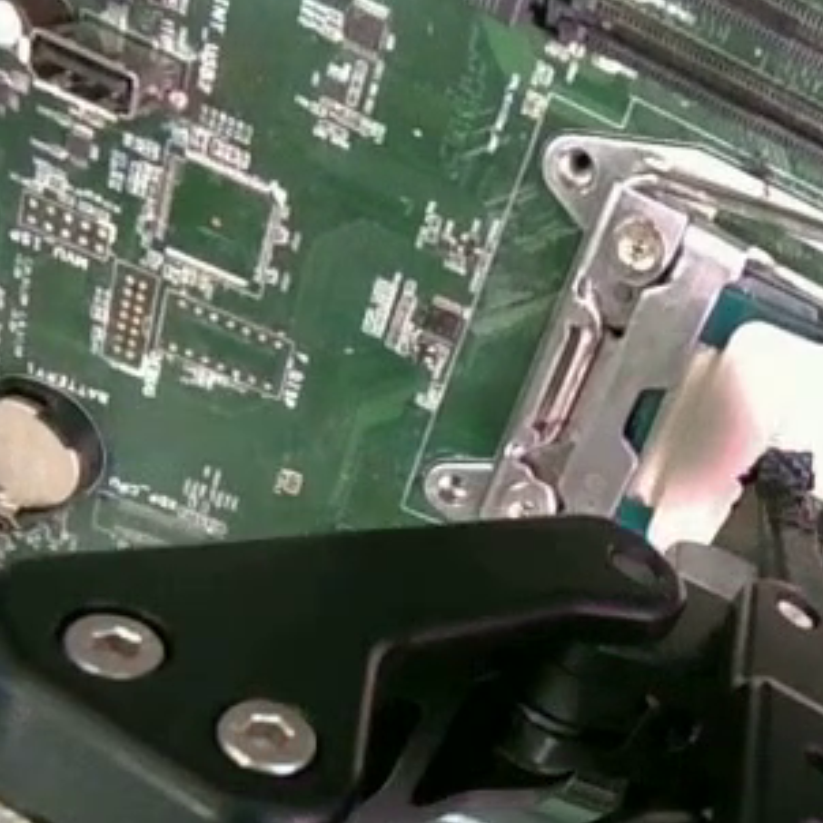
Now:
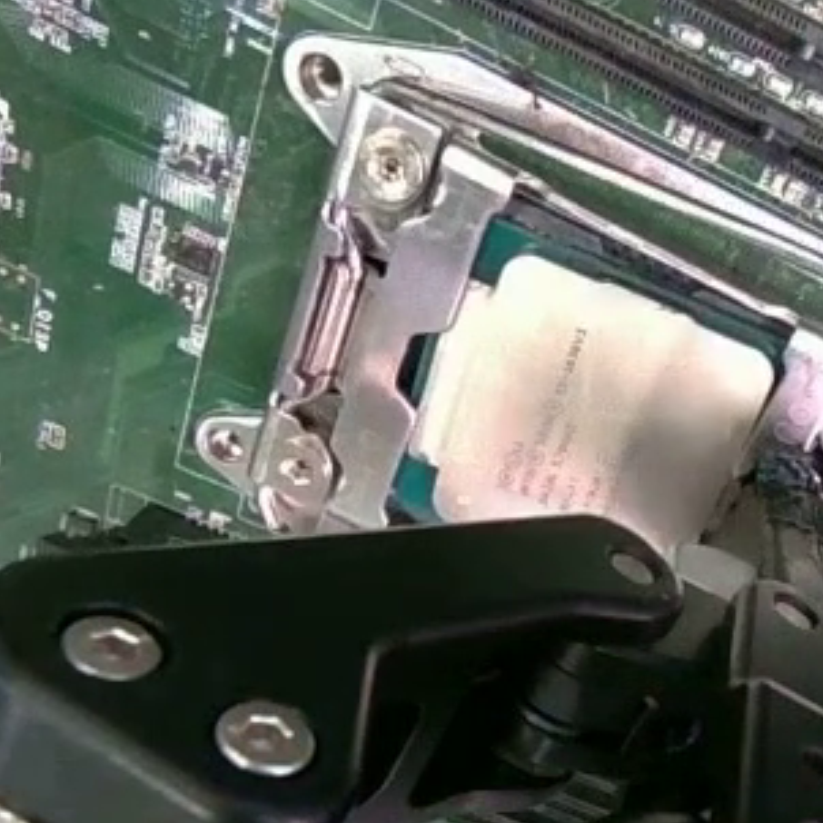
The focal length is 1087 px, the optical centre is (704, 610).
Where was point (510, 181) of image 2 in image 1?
[742, 257]
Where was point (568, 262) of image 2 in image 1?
[789, 328]
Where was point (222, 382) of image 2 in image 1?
[453, 433]
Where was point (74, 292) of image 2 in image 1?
[326, 355]
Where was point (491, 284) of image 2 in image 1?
[719, 346]
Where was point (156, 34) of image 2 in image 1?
[428, 132]
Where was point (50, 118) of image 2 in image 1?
[322, 205]
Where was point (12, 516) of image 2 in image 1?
hidden
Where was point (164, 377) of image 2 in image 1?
[400, 429]
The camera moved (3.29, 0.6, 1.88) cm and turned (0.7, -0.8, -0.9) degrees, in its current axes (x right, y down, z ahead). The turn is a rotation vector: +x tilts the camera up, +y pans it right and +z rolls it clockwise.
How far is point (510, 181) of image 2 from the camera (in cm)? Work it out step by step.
In image 1: (742, 257)
Lens distortion: small
With the camera's turn undone = (742, 257) rotated by (-0.7, 0.8, 0.9) degrees = (762, 272)
Shift in x = 762 - 510 = 252 px
Pixels from centre = 762 - 704 = 58 px
Depth = (focal length * move right - pixels from centre * move ahead) / shift = (1087 * 3.29 - 58 * 1.88) / 252 = (3576.23 - 109.04) / 252 = 3467.19 / 252 = 13.8 cm
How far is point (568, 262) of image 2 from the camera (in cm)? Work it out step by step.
In image 1: (789, 328)
Lens distortion: small
With the camera's turn undone = (789, 328) rotated by (-0.7, 0.8, 0.9) degrees = (808, 343)
Shift in x = 808 - 568 = 240 px
Pixels from centre = 808 - 704 = 104 px
Depth = (focal length * move right - pixels from centre * move ahead) / shift = (1087 * 3.29 - 104 * 1.88) / 240 = (3576.23 - 195.52) / 240 = 3380.71 / 240 = 14.1 cm
